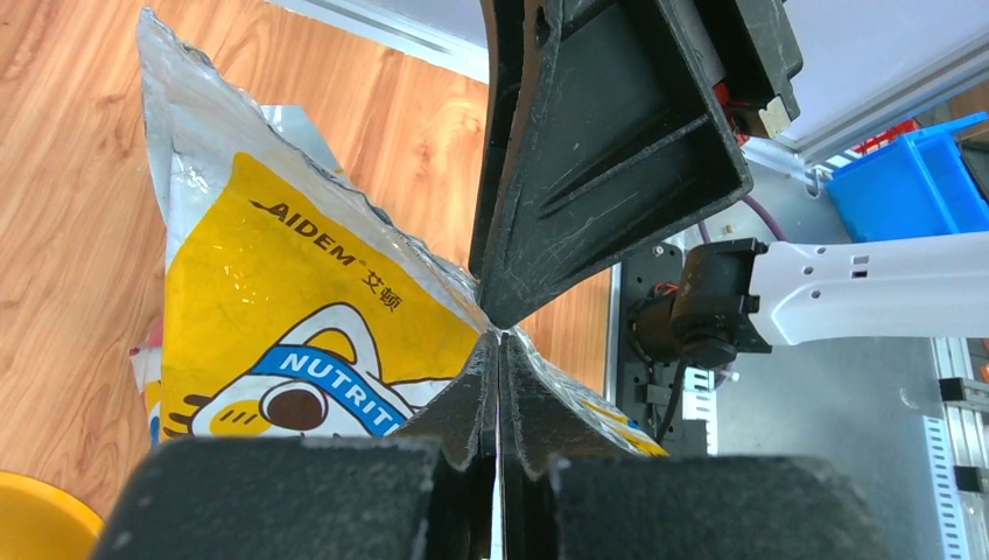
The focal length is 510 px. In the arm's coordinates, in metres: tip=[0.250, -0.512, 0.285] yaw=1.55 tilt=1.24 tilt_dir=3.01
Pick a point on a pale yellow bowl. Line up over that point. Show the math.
Pale yellow bowl: pixel (49, 525)
Going straight down, the gripper lands at: (383, 413)
Offset right in the picture ≈ -0.188 m
Offset up in the picture ≈ -0.072 m
Picture right, in the arm's axes = (cos(yaw), sin(yaw)) = (cos(1.55), sin(1.55)) = (0.021, 1.000)
Picture up, in the arm's axes = (-sin(yaw), cos(yaw)) = (-1.000, 0.021)
Move = offset right * picture right + offset up * picture up = -0.188 * (0.021, 1.000) + (-0.072) * (-1.000, 0.021) = (0.068, -0.190) m
Target = tip + move = (0.250, -0.512) + (0.068, -0.190) = (0.318, -0.702) m
Length of the move = sqrt(0.068^2 + (-0.190)^2) = 0.202 m
Lined up before moving (within 0.02 m)? 0.202 >= 0.02, so no
